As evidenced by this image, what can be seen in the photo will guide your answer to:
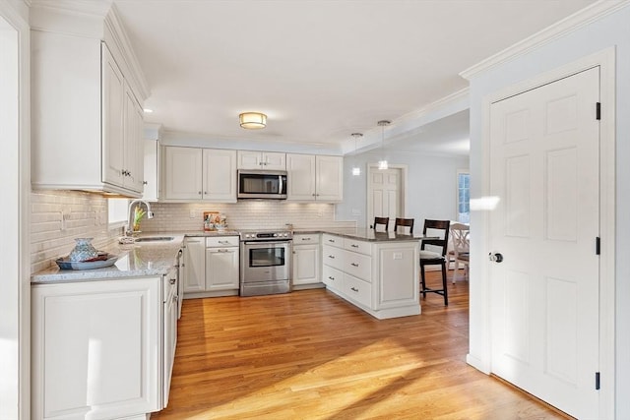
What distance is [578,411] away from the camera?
79.0 inches

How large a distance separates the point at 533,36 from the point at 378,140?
9.00 feet

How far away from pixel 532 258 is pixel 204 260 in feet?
12.7

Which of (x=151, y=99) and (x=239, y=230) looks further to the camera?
(x=239, y=230)

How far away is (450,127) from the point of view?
14.8 ft

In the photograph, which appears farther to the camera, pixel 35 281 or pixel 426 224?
pixel 426 224

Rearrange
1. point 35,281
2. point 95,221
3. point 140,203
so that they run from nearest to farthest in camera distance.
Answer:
point 35,281 → point 95,221 → point 140,203

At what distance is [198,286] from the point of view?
473 centimetres

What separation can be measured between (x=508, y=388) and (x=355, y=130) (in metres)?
3.48

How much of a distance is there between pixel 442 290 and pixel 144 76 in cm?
419

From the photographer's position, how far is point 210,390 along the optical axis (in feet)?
7.77

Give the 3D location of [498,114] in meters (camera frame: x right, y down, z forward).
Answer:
(1.33, -0.69, 2.52)

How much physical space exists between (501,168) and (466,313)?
2.27m

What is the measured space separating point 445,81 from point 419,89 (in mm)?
253

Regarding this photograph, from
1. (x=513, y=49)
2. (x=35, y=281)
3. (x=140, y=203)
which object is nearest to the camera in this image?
(x=35, y=281)

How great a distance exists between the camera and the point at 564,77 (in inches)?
82.0

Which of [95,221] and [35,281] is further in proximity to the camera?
[95,221]

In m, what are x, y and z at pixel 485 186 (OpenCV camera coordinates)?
(1.28, -0.18, 2.61)

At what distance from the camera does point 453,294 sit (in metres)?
5.04

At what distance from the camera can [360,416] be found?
207 cm

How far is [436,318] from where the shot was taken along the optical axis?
155 inches

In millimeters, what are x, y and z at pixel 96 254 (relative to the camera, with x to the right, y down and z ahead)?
(-1315, 267, 2102)

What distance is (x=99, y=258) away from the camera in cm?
207
